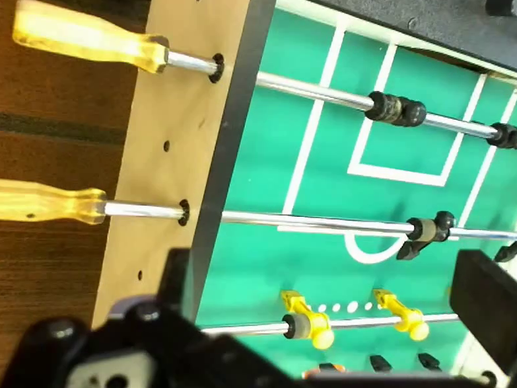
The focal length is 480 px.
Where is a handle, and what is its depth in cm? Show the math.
Position in the image: (59, 30)
Edges: (15, 19), (166, 57)
Size in the image = √((166 - 15)² + (57 - 19)²) = 156 px
Real size ≈ 12.1 cm
Depth = focal length · real size / size in the image = 480 · 12.1 / 156 = 37.2 cm
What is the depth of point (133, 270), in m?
0.645
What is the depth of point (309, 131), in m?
0.634
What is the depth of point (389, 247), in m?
0.788
